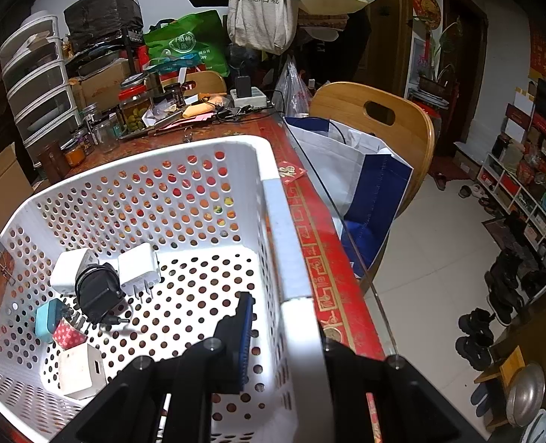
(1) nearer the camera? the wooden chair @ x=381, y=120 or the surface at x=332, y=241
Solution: It's the surface at x=332, y=241.
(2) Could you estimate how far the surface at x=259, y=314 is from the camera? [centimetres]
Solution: It's roughly 20.3 centimetres from the lens.
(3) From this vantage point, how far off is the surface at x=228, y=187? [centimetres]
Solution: 21.1 centimetres or so.
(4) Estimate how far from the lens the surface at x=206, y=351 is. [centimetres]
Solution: About 7.5 centimetres from the camera.
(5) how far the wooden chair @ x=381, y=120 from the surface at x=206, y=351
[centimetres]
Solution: It comes to 70.9 centimetres.
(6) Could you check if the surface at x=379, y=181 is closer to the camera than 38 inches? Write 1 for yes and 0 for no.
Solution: 1
